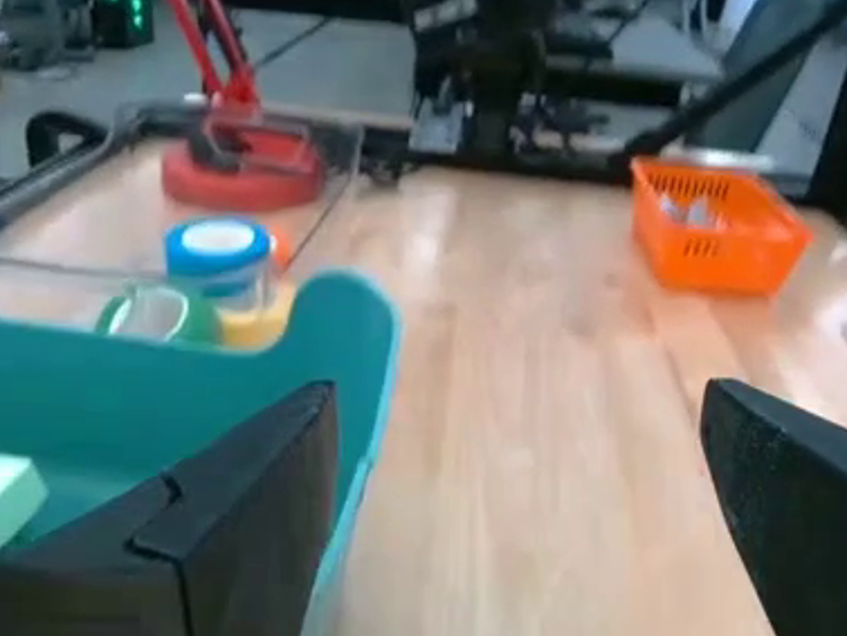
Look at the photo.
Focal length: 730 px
Distance from the fingertips to the green roll located at (153, 313): 10.2 in.
Compared with the jaws, the yellow roll located at (252, 326) is off to the left.
Only counting the approach direction, the yellow roll located at (252, 326) is forward of the fingertip plane by 11.1 in.
